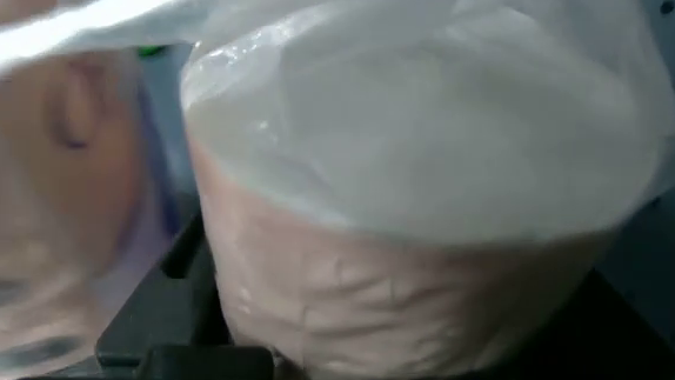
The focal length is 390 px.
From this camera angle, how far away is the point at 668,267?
19.5cm

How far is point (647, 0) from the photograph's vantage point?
0.18 metres

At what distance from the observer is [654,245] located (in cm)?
19.7

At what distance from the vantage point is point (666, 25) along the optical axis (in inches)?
7.07

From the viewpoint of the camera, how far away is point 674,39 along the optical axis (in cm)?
17.8
